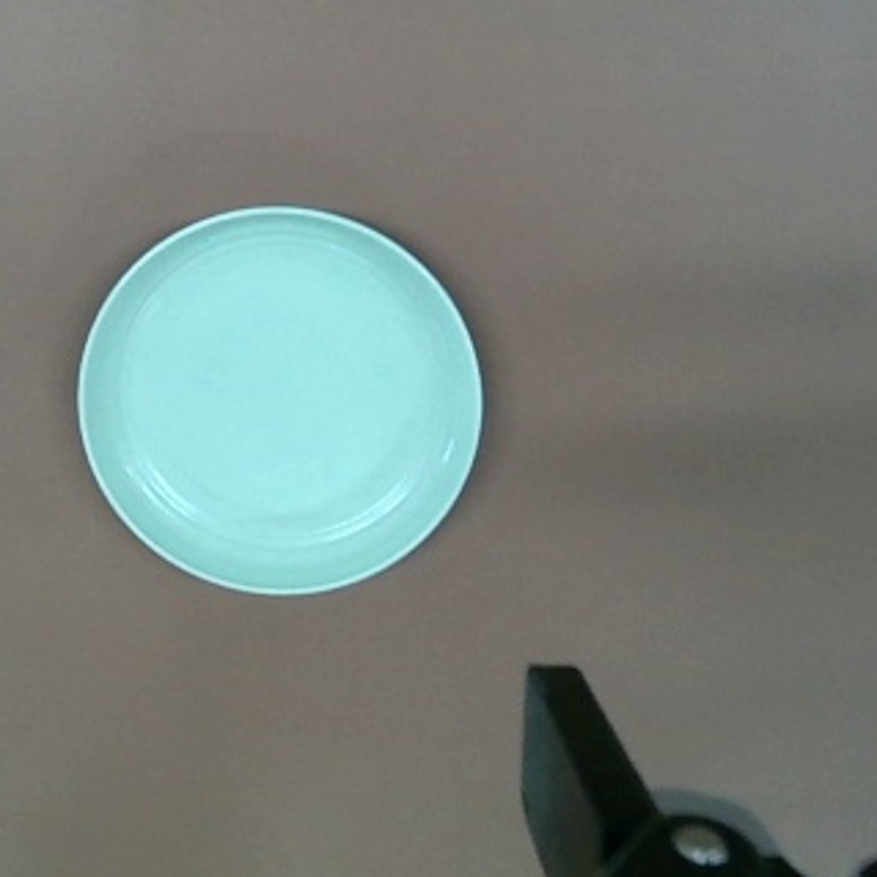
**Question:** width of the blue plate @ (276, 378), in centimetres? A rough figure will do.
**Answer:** 20 centimetres

